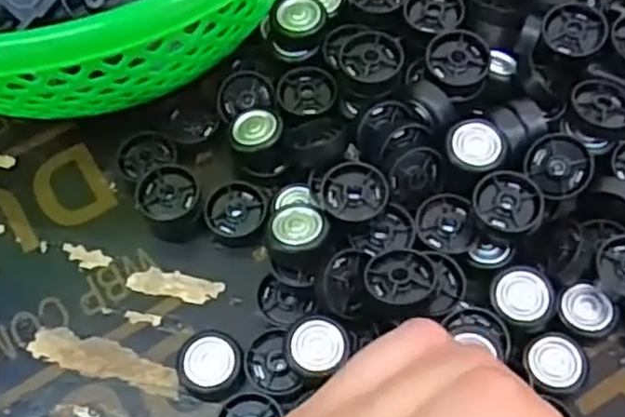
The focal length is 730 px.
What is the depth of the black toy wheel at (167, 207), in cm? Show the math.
Edge pixels: (167, 164), (167, 241)
Real size ~ 3.0 cm
Size in pixels = 241 - 164 = 77 px
Depth = focal length * real size / size in pixels = 730 * 3.0 / 77 = 28.4 cm
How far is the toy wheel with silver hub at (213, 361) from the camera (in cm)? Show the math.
Edge pixels: (209, 331), (209, 400)
Real size ~ 2.5 cm
Size in pixels = 400 - 331 = 69 px
Depth = focal length * real size / size in pixels = 730 * 2.5 / 69 = 26.4 cm
